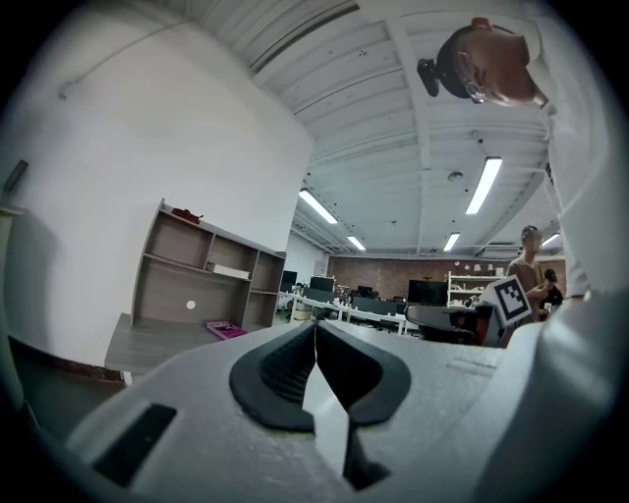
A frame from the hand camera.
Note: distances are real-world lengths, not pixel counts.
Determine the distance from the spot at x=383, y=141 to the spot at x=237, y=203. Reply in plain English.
Estimated: 1.81 m.

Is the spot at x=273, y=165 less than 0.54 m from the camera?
no

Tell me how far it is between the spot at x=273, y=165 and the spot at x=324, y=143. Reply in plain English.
Roughly 0.99 m.

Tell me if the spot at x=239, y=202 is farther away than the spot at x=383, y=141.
no

